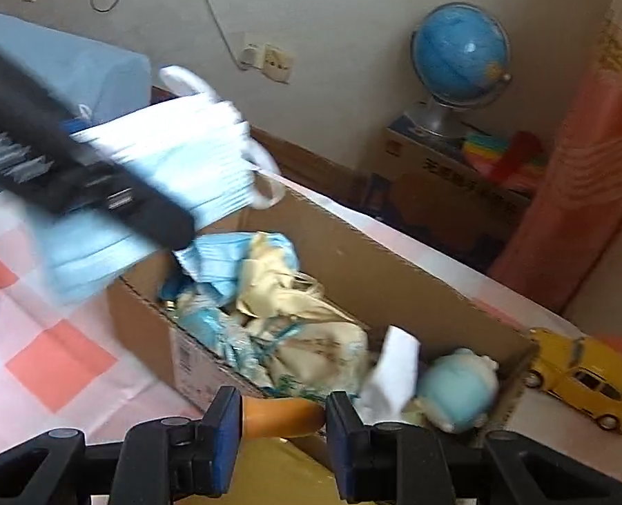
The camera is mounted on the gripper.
If I'm looking through this camera, how far away is the cardboard box near (440,292)? No need to be exact. Don't use digits. Answer: thirty-one centimetres
Distance from the checked tablecloth near (52,361) to the cardboard box near (440,292)? No need to be exact. Don't use digits. Answer: twenty-five centimetres
What distance separates pixel (269,331) from the camera? No need to be exact. Don't use digits. Answer: thirty centimetres
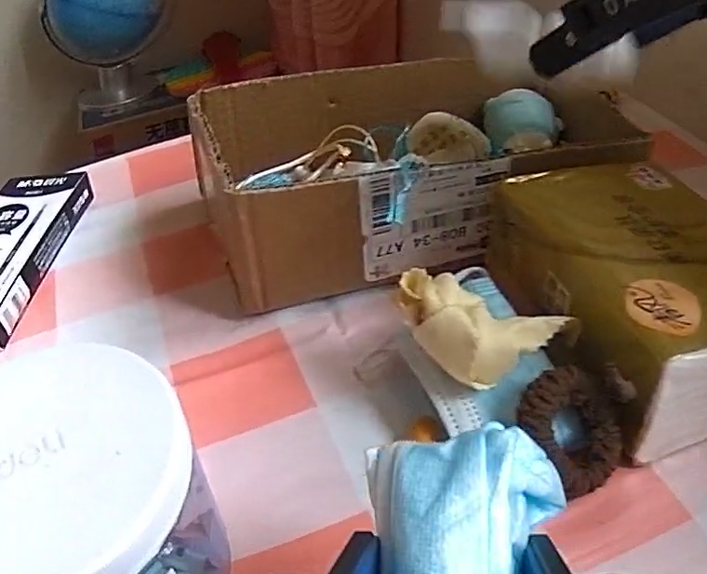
If I'm looking through this camera, how far away is pixel (633,387)? No need to be exact. Don't use digits. Answer: twenty-four centimetres
Distance from the crumpled blue face mask near (461,533) to the open brown cardboard box near (294,226)? No need to be exact. Don't use digits. Answer: twenty centimetres
What distance separates the gold tissue pack near (647,291) from the camera? No need to be exact. Don't use digits. Answer: twenty-four centimetres
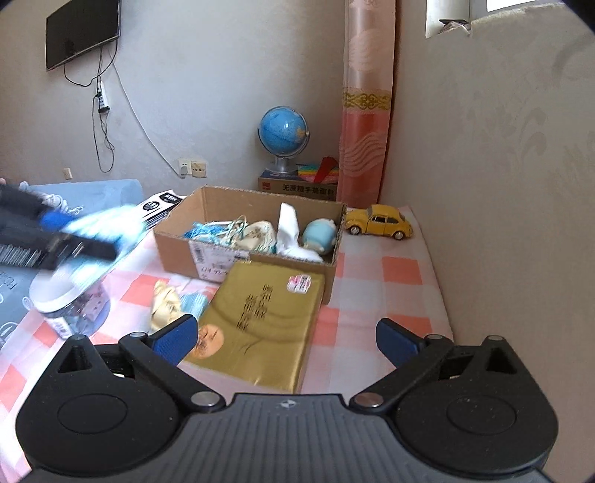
If I'm looking through this camera, how far away is the gold tissue pack near (257,320)? No need to be exact. Don't use digits. Answer: twenty-two centimetres
Distance from the white-lidded jar near (71,297) to the white cloth near (288,227)? No need to be exact. Don't use digits. Answer: twenty-six centimetres
What distance separates the cream pouch near (166,305) from the camera? No need to be exact. Don't use digits. Answer: twenty-five centimetres
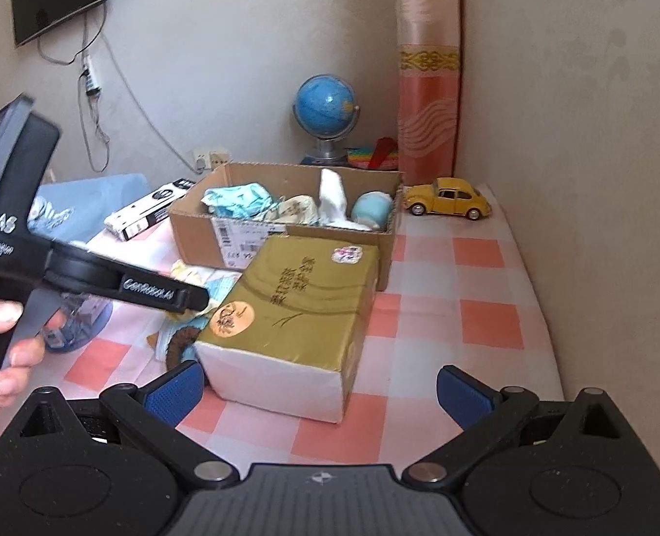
If I'm looking through this camera, how far away is the yellow toy car near (448,200)? No need to be exact. Don't use digits. Answer: forty-four centimetres
Distance from the yellow toy car near (448,200) to pixel (320,342)? No need to be exact. Don't use digits. Answer: thirty-one centimetres
What distance separates the globe near (326,108) from the camera? No need to be exact. Don't use digits. Answer: one hundred five centimetres
